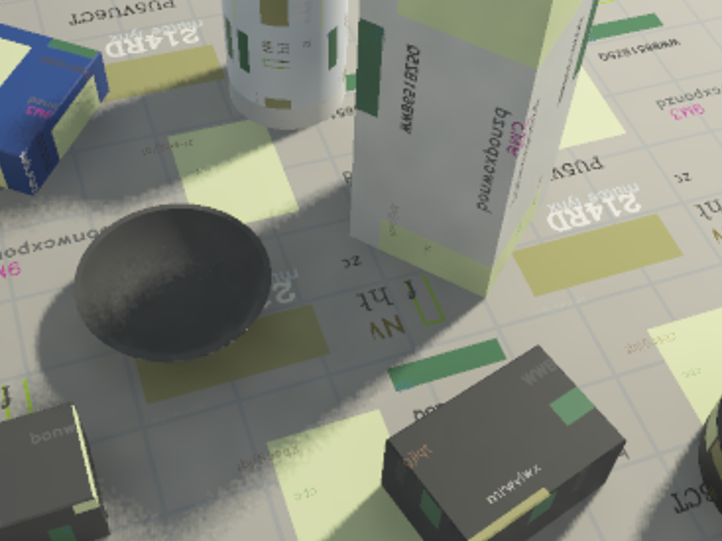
Prompt: Which lies at a shorter distance from the camera: pixel (579, 28) or pixel (240, 10)?
A: pixel (579, 28)
B: pixel (240, 10)
Response: A

Prompt: What is the distance between the camera and pixel (73, 423)?
A: 412 millimeters
B: 1730 millimeters
C: 844 millimeters
Response: A

Prompt: Is pixel (91, 67) in front of pixel (431, 38), as seen from the camera?
A: No
B: Yes
Response: A

